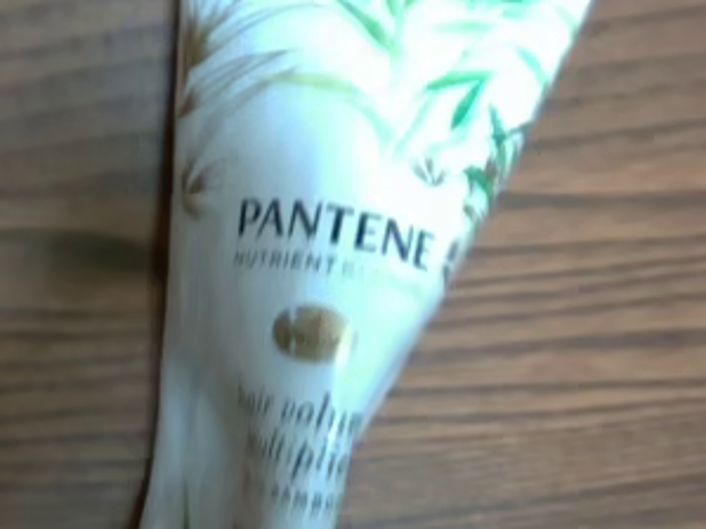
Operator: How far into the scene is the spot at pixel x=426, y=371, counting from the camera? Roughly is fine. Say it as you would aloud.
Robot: Sixteen centimetres.
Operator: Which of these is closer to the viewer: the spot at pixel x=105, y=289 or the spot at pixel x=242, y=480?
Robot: The spot at pixel x=242, y=480.
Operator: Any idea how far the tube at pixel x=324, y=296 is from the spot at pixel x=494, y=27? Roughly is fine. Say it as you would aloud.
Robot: Six centimetres.
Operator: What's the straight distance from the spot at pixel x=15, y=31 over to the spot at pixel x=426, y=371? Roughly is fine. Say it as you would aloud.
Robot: Eleven centimetres.
